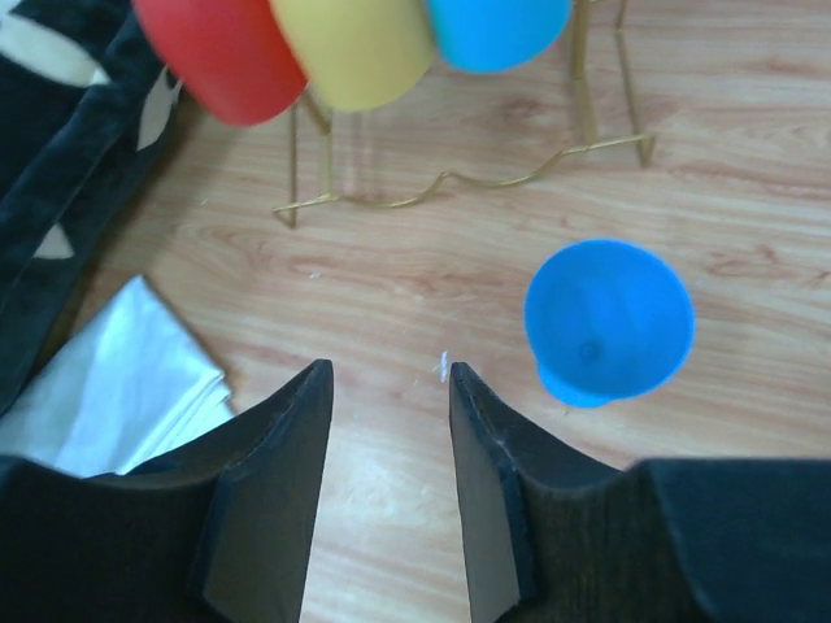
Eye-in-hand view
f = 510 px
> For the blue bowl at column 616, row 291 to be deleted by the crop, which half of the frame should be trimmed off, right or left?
right
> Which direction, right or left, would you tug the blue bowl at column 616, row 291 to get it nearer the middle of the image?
left
